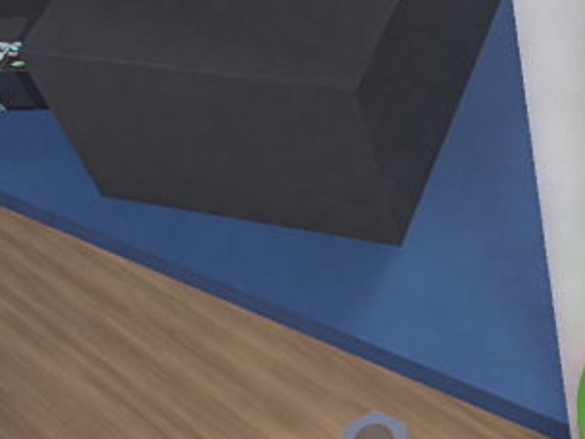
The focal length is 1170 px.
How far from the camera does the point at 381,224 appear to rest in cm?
50.0

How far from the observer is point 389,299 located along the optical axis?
49.4cm

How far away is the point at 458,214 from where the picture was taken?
513 millimetres

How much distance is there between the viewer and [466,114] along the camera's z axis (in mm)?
549

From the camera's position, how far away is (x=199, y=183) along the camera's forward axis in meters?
0.53

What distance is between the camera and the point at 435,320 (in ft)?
1.58
